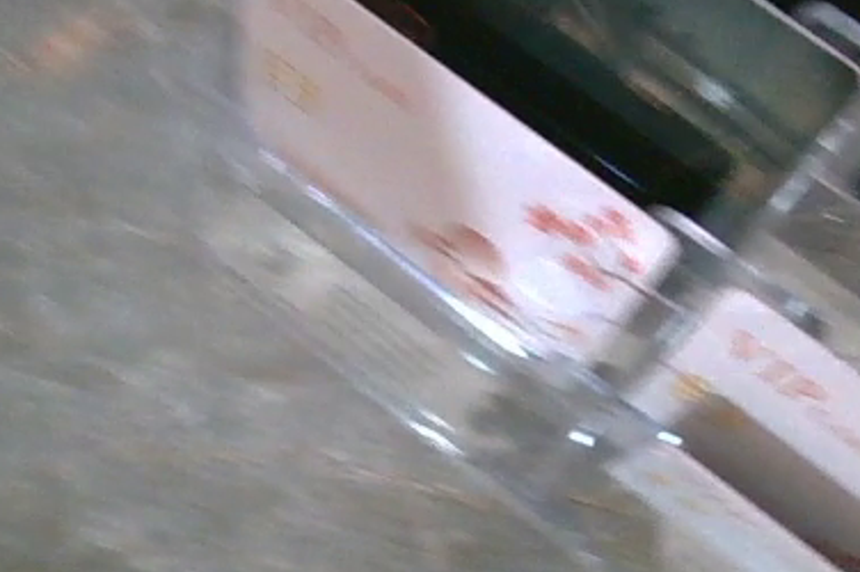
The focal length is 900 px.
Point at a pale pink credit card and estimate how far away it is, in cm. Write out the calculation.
Pixel: (545, 255)
Edge pixels: (242, 31), (628, 313)
Apparent size = sqrt((628 - 242)**2 + (313 - 31)**2) = 478 px
Actual size ~ 8.6 cm
Depth = focal length * actual size / apparent size = 900 * 8.6 / 478 = 16.2 cm
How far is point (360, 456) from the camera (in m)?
0.209
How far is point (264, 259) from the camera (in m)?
0.213
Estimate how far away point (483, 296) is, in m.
0.177
